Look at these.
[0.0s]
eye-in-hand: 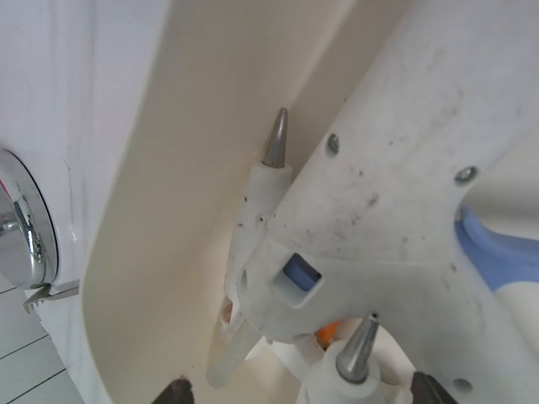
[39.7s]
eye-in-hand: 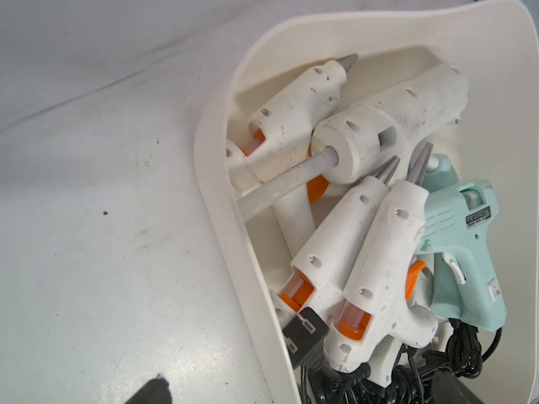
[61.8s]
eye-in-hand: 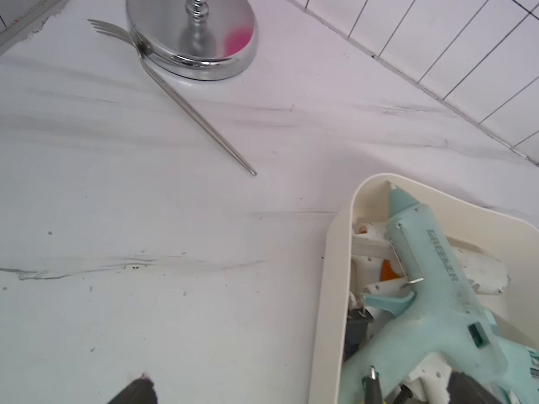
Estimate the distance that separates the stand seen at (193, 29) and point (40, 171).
20.9cm

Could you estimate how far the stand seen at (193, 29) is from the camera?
35.6cm

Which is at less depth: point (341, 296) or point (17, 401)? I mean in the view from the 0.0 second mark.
point (341, 296)

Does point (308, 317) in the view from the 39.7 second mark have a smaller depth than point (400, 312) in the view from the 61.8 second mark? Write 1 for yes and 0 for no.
1

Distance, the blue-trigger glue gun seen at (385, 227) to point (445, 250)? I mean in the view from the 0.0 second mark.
1.5cm

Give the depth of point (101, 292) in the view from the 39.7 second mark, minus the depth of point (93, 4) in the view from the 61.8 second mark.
-18.7cm

